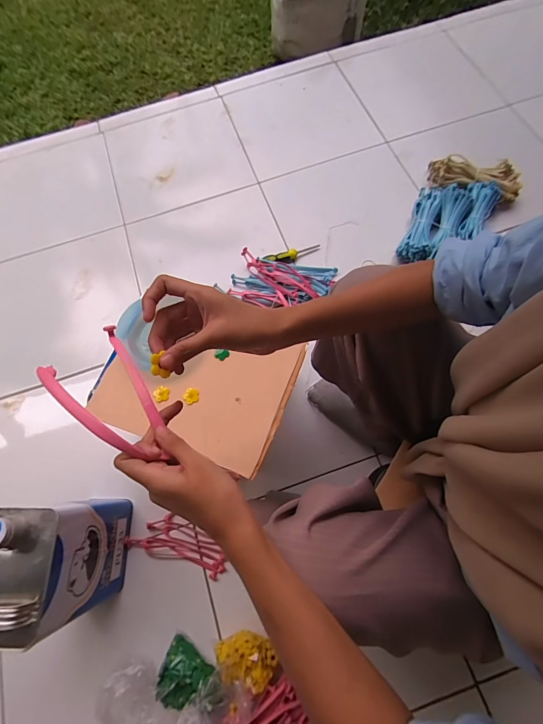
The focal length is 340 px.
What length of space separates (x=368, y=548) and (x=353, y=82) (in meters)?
1.30

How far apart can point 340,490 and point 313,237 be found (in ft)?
2.80

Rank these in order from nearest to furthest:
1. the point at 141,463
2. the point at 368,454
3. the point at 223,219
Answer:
1. the point at 141,463
2. the point at 368,454
3. the point at 223,219

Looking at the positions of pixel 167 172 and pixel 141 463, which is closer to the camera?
pixel 141 463

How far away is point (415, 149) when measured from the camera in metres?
0.95

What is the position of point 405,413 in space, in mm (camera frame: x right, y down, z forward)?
(187, 72, 476)

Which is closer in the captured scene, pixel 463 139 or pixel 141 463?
pixel 141 463

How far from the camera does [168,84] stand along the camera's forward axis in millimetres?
1467

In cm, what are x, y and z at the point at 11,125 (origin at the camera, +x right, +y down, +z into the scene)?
(-105.7, -96.1, 138.6)

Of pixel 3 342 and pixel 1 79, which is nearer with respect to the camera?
pixel 3 342

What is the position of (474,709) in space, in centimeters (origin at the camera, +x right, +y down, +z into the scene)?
(31.8, 54.3, 53.3)

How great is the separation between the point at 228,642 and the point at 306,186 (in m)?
1.07

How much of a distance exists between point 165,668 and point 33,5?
2.71 meters

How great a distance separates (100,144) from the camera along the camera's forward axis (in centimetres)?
105.9

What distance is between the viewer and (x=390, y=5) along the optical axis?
142.4 cm

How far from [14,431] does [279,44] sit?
167.4 cm

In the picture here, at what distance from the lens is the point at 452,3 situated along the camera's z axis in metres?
1.42

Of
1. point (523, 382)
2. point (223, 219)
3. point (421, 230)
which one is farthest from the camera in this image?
point (223, 219)

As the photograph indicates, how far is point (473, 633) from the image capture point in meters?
0.36

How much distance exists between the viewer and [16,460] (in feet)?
2.42

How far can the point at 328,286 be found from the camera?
0.81 m

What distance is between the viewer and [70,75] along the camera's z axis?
4.819 feet

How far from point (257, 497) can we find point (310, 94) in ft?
3.83
